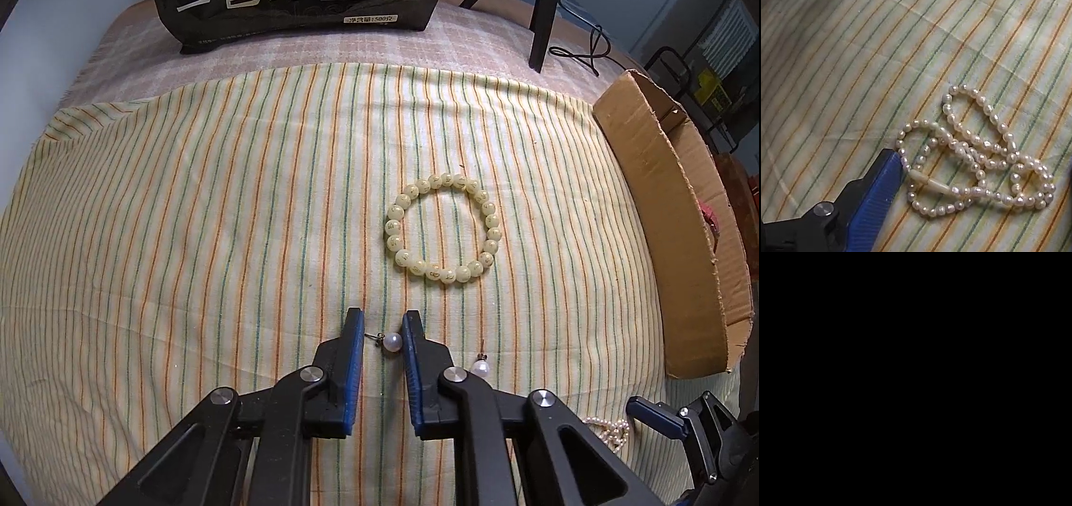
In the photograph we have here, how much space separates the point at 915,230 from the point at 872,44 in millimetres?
93

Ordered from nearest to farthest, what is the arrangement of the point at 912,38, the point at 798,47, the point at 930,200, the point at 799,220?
the point at 799,220, the point at 930,200, the point at 912,38, the point at 798,47

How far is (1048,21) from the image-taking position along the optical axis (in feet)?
0.394

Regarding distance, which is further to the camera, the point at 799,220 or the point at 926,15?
the point at 926,15

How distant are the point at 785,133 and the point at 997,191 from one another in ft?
0.370

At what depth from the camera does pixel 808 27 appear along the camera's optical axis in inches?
6.29

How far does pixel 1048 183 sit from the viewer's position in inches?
4.13

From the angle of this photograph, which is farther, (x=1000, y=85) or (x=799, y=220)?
(x=1000, y=85)

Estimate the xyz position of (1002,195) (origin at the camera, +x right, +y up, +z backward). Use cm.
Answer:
(3.3, -2.8, -10.7)

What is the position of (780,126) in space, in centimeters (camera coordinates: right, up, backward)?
(-7.8, -0.3, -14.9)

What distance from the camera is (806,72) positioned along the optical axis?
0.152 meters

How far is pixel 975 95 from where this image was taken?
0.395ft

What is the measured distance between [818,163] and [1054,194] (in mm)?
110

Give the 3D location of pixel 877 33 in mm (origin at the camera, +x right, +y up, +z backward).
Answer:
(-22, 48, -144)

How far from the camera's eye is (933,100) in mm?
126

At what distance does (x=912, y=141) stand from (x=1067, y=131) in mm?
67

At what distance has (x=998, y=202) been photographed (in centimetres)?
11.0

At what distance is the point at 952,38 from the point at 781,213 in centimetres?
12.9

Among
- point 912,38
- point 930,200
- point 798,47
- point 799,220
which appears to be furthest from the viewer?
point 798,47

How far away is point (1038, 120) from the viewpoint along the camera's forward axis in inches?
4.42

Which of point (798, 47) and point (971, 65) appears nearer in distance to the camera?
point (971, 65)

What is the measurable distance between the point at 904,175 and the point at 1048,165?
0.061 meters

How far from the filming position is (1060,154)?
0.350ft
